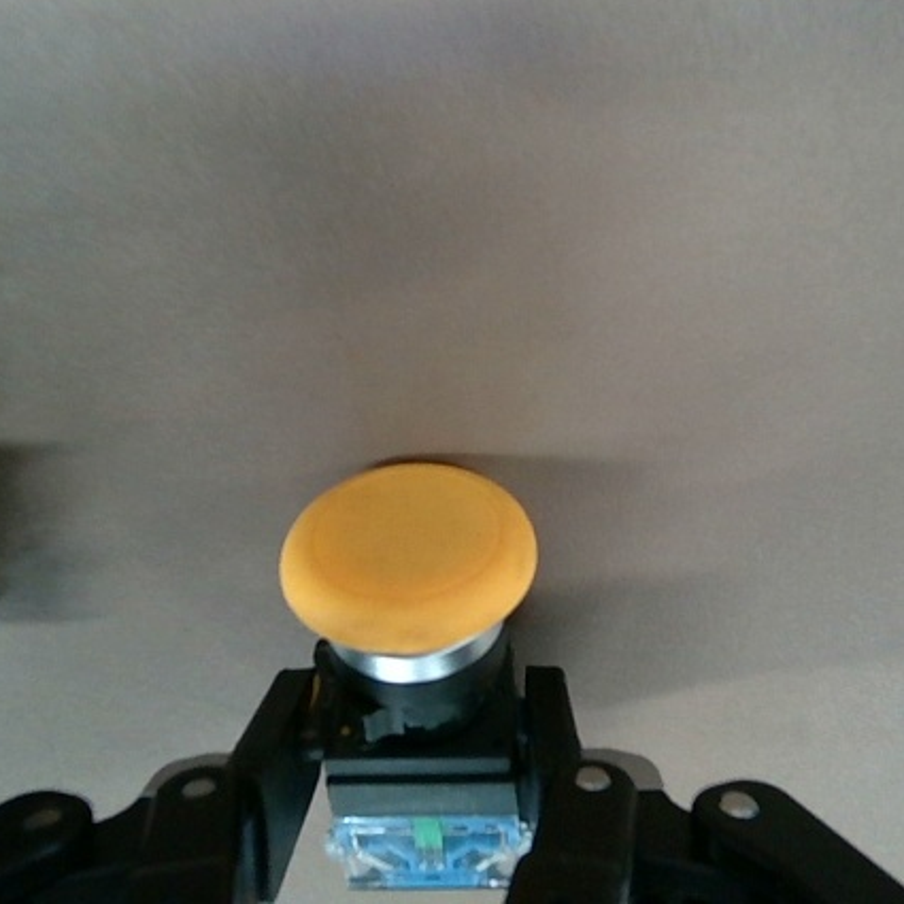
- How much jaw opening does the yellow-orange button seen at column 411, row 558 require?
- 3.8 cm, roughly.
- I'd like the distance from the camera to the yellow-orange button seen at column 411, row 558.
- Its depth is about 12.3 cm.
